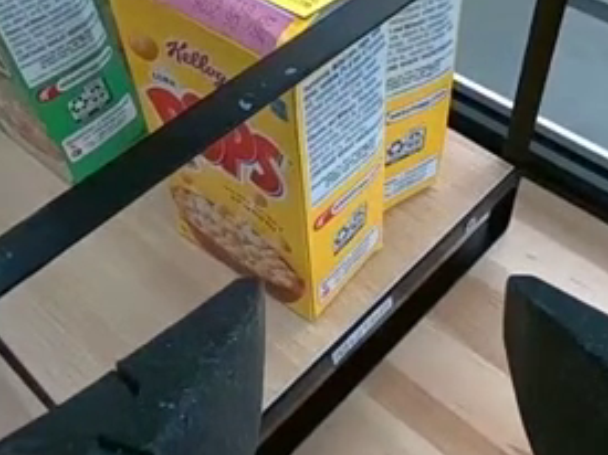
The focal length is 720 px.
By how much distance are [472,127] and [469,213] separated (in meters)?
0.073

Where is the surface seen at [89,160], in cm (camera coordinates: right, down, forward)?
(-9.2, -2.9, 31.2)

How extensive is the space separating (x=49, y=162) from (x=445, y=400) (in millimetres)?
198

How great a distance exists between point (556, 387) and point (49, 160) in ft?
0.891

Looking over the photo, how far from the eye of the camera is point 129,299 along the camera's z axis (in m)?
0.282

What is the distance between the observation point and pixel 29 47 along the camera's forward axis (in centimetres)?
25.6

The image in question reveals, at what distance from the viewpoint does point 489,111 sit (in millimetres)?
367

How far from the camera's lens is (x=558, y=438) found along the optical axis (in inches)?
3.45

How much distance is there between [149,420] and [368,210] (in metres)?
0.192

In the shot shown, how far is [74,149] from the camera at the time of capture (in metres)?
0.301

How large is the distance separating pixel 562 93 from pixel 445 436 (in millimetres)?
1530

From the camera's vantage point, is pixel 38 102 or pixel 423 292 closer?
pixel 38 102

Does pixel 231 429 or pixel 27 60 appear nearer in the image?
pixel 231 429

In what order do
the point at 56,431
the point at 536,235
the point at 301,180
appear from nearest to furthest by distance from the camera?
1. the point at 56,431
2. the point at 301,180
3. the point at 536,235

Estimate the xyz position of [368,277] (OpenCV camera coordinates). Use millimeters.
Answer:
(25, 19, 280)

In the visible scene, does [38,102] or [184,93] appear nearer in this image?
[184,93]

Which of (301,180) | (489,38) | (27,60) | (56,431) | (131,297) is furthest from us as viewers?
(489,38)

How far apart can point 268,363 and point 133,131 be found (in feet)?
0.410

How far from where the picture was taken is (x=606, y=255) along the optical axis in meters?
0.334

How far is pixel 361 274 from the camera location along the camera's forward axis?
11.06 inches

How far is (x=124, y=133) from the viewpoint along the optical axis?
0.316m

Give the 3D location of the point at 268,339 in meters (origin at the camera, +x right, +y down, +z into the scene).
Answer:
(-0.013, 0.041, 0.268)

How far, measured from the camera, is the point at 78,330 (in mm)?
275
